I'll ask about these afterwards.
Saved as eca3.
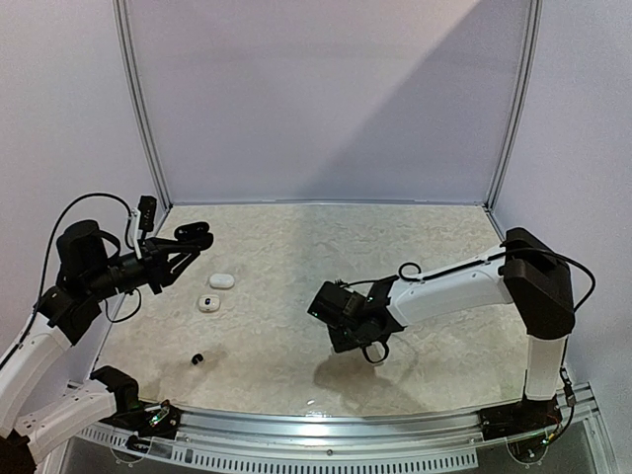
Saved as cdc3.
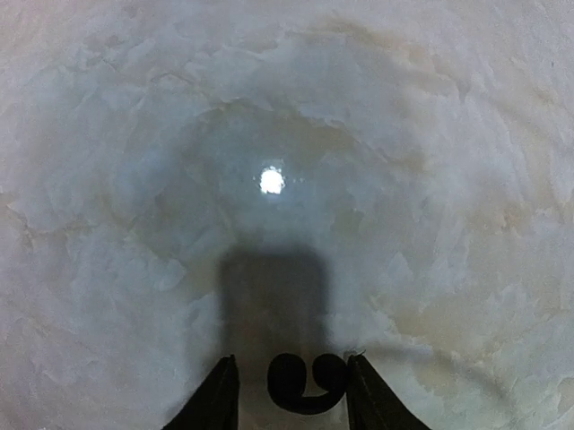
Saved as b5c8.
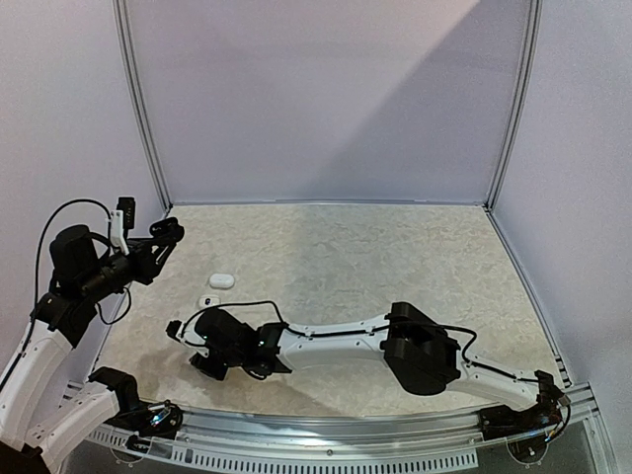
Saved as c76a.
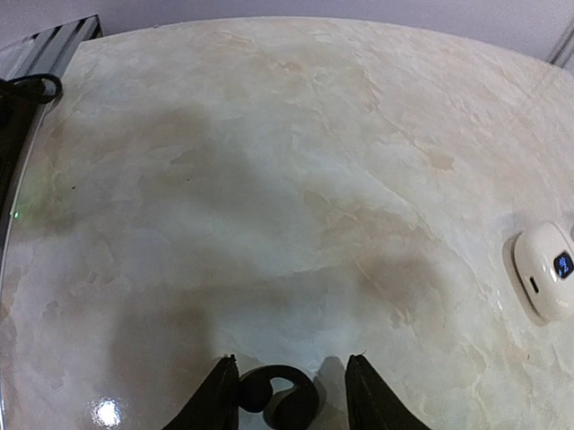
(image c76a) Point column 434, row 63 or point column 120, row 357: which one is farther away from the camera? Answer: point column 434, row 63
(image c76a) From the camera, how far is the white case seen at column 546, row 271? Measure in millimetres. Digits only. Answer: 109
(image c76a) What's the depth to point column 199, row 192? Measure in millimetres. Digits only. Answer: 132
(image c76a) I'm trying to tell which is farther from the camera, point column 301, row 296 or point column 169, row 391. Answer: point column 301, row 296
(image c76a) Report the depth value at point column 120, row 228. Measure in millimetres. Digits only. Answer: 118
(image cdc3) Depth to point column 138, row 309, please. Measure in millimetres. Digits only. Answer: 96
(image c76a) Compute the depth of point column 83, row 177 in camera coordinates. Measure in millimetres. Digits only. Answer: 128
